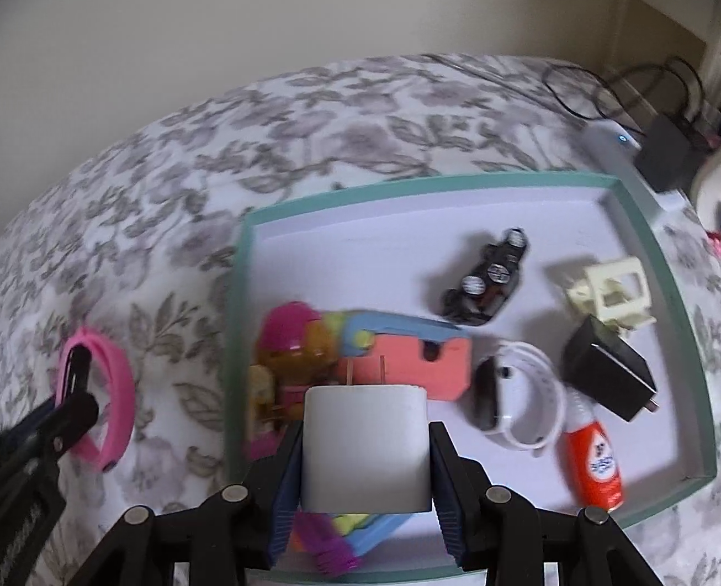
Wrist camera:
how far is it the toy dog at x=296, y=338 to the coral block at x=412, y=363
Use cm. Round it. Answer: 6
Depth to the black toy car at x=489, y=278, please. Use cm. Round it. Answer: 18
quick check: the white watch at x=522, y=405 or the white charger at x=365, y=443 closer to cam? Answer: white charger
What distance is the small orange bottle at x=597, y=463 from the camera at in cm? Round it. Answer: 13
